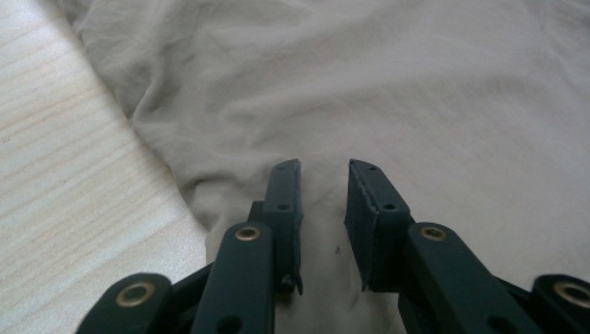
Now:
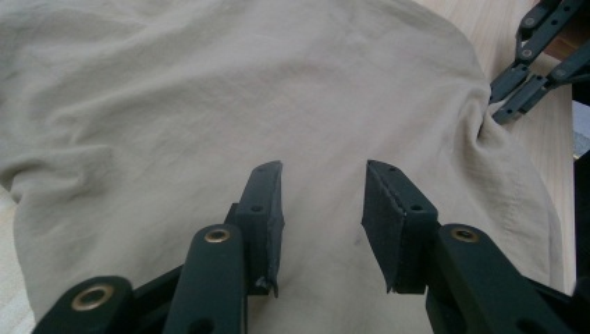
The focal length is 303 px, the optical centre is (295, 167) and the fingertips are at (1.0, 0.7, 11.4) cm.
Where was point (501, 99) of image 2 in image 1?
out of view
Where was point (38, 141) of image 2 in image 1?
[215, 141]
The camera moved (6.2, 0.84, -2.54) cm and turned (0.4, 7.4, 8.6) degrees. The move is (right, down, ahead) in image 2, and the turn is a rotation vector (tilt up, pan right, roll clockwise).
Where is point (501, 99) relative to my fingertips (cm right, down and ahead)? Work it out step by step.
In image 1: out of view, so can't triangulate
Depth ≈ 22.4 cm
Right of the camera ≈ 15.4 cm
Down from the camera ≈ -5.1 cm
Offset = (right, down, depth) - fingertips = (15.4, -5.1, 22.4) - (1.0, 0.7, 11.4) = (14.4, -5.8, 11.0) cm
Is that point where the fingertips would close? no
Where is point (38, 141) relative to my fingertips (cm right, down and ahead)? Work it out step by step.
In image 1: (215, 141)
Lens distortion: small
Without the rotation = (215, 141) rotated by (-0.4, -7.4, -8.6) degrees = (169, 158)
Shift in x = 169 - 38 = 131 px
Pixels from centre = 169 - 295 = -126 px
Depth = (focal length · move right - pixels from centre · move ahead) / shift = (303 · 6.2 - (-126) · (-2.54)) / 131 = (1878.6 - 320.04) / 131 = 1558.56 / 131 = 11.9 cm
Right of the camera = (x - centre x) · depth / focal length = (38 - 295) · 11.9 / 303 = -10.1 cm
Down from the camera = (y - centre y) · depth / focal length = (141 - 167) · 11.9 / 303 = -1.0 cm
Offset = (right, down, depth) - fingertips = (-10.1, -1.0, 11.9) - (1.0, 0.7, 11.4) = (-11.1, -1.7, 0.5) cm
Is that point where the fingertips would close? no
